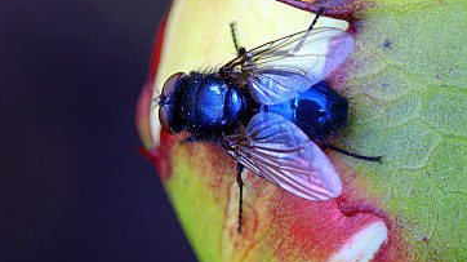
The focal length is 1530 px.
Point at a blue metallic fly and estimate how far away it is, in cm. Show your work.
Position in the image: (267, 110)
Edge pixels: (156, 102), (345, 115)
Size in the image = √((345 - 156)² + (115 - 102)²) = 189 px
Real size ≈ 1.1 cm
Distance from the camera = focal length · real size / size in the image = 1530 · 1.1 / 189 = 8.9 cm
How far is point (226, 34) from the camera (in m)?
0.089
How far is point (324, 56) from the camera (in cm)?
8.7
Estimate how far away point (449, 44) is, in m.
0.086
